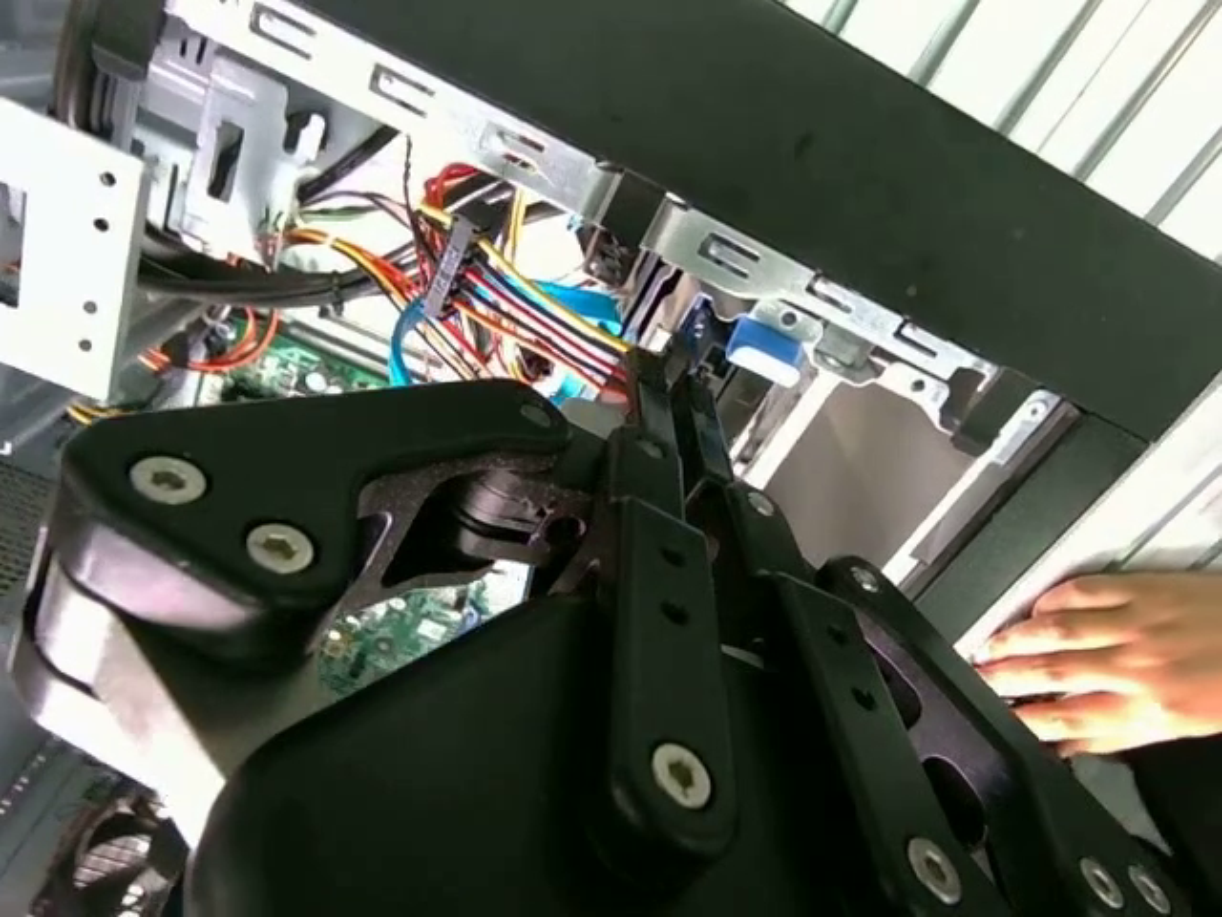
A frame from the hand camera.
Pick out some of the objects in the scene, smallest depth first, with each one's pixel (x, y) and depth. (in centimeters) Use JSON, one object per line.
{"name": "silver metal bracket", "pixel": [302, 46], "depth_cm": 13.4}
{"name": "silver metal bracket", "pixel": [83, 203], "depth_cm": 15.6}
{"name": "black cable", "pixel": [73, 71], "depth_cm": 15.6}
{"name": "blue plastic latch", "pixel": [755, 346], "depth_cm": 16.9}
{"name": "silver metal bracket", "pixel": [990, 470], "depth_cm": 17.8}
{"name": "silver metal bracket", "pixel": [860, 341], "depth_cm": 17.9}
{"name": "silver metal bracket", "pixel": [210, 127], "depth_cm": 24.4}
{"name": "black cable", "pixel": [382, 136], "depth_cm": 29.7}
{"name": "green circuit board", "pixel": [289, 367], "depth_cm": 33.5}
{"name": "green circuit board", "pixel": [359, 650], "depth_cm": 42.2}

